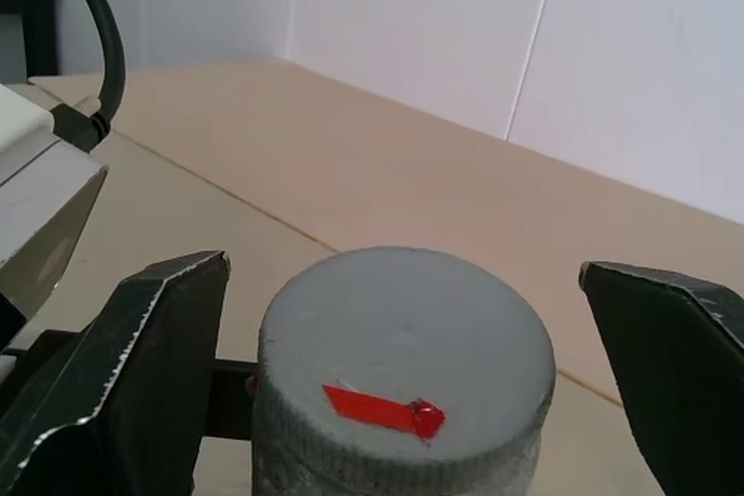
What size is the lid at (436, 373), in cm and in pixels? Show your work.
Real size: about 4.1 cm
Edge pixels: (259, 361), (553, 382)
Size in the image = sqrt((553 - 259)^2 + (382 - 361)^2) = 295 px
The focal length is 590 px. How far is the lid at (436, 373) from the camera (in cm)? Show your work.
Depth = focal length * real size / size in the image = 590 * 4.1 / 295 = 8.2 cm
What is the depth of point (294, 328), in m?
0.083
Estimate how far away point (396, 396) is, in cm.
7.5
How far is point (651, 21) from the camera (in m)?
0.630
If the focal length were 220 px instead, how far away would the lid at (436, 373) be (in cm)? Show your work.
Depth = focal length * real size / size in the image = 220 * 4.1 / 295 = 3.1 cm
